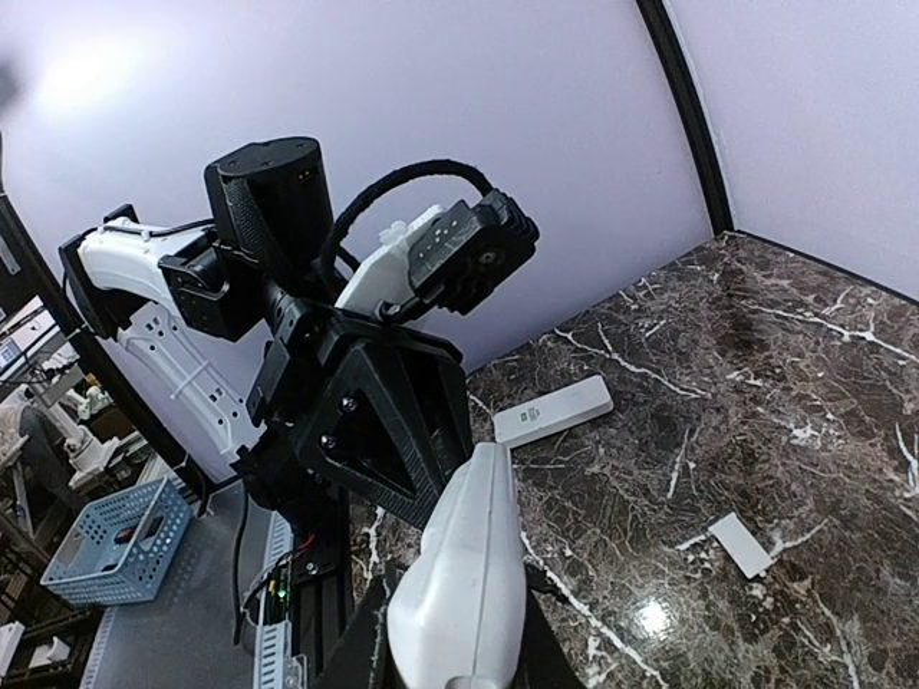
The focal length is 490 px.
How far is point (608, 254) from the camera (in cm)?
73.6
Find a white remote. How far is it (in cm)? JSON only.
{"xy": [585, 401], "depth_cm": 53.0}
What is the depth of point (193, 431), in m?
0.73
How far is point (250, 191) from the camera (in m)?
0.22
